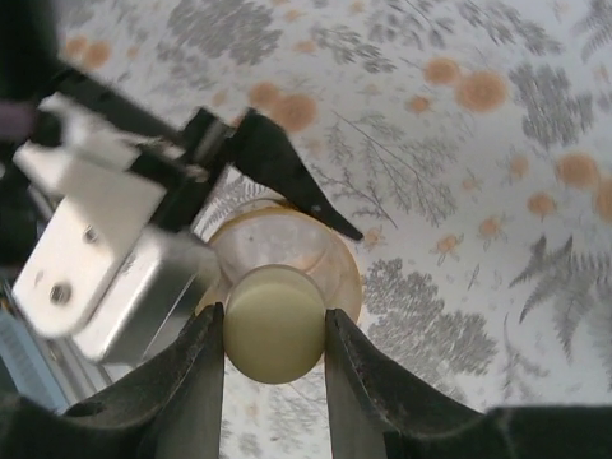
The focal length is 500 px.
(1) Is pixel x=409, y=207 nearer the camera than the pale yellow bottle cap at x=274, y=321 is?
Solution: Nope
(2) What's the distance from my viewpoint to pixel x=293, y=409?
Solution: 7.4 cm
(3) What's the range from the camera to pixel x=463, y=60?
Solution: 46.8 cm
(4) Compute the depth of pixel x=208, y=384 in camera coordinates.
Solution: 8.5 cm
